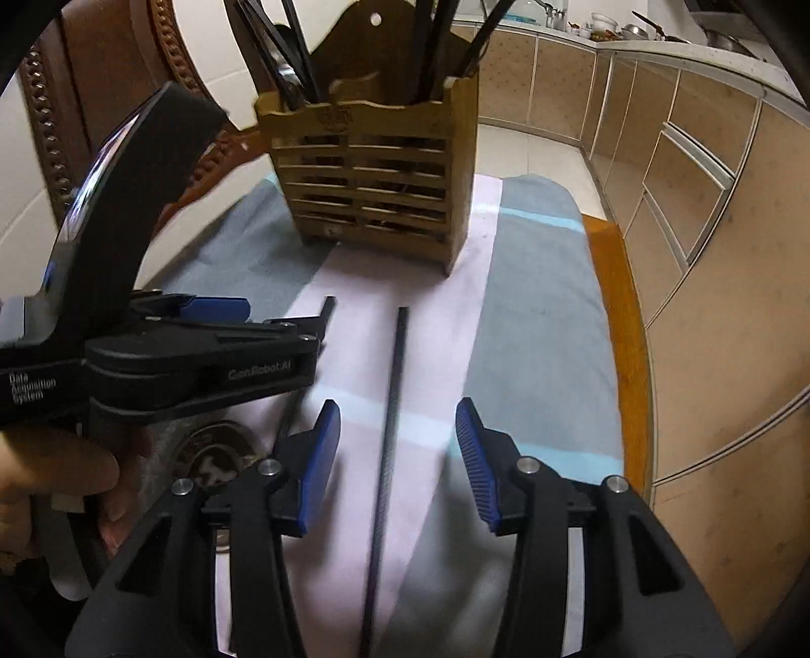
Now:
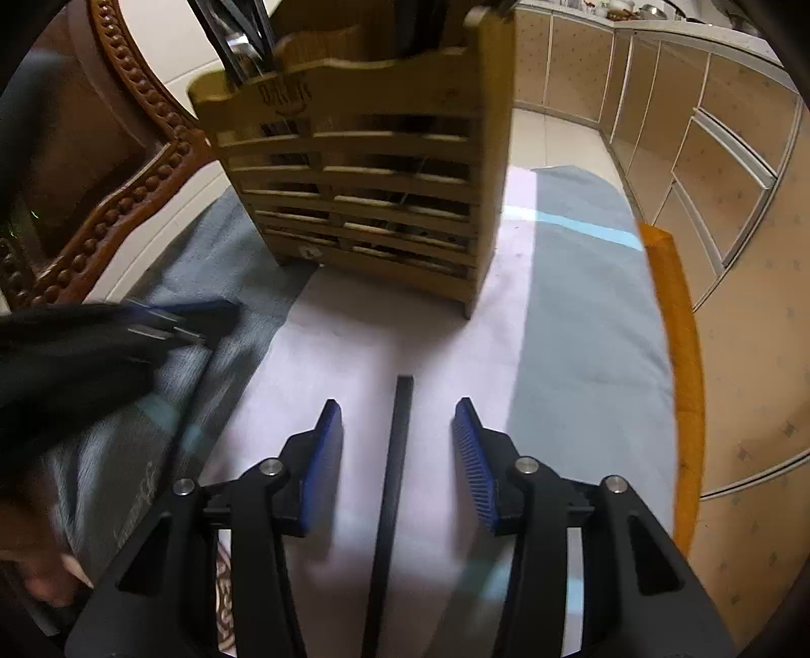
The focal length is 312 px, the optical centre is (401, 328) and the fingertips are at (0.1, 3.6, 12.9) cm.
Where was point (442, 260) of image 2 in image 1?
[428, 230]
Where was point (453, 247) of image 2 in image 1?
[436, 221]
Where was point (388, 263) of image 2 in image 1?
[391, 236]
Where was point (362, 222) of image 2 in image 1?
[375, 206]
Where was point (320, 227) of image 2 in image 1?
[343, 209]
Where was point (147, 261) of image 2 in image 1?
[185, 240]
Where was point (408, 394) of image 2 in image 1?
[405, 323]
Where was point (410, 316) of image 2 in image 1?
[405, 274]
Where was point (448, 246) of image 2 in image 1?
[432, 220]
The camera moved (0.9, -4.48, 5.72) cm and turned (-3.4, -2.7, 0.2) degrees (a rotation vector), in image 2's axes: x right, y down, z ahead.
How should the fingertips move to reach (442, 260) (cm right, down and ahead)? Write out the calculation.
Match in image 1: (428, 230)
Lens distortion: too large to triangulate
Depth by eye: about 13.6 cm
Right of the camera = (x - centre x) * depth / focal length = (442 - 401) * 13.6 / 312 = 1.8 cm
Down from the camera = (y - centre y) * depth / focal length = (260 - 328) * 13.6 / 312 = -3.0 cm
Offset = (right, down, depth) - fingertips = (1.8, -3.0, 13.6) - (0.1, 3.6, 12.9) = (1.7, -6.6, 0.7) cm
Between the fingers? no
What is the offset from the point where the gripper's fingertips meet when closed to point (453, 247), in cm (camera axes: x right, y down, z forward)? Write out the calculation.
Match in image 1: (436, 221)
Lens distortion: too large to triangulate
Depth by eye: about 12.4 cm
Right of the camera: about 2.2 cm
Down from the camera: about -3.4 cm
Offset = (right, down, depth) - fingertips = (2.2, -3.4, 12.4) - (0.1, 3.6, 12.9) = (2.1, -7.0, -0.5) cm
Between the fingers? no
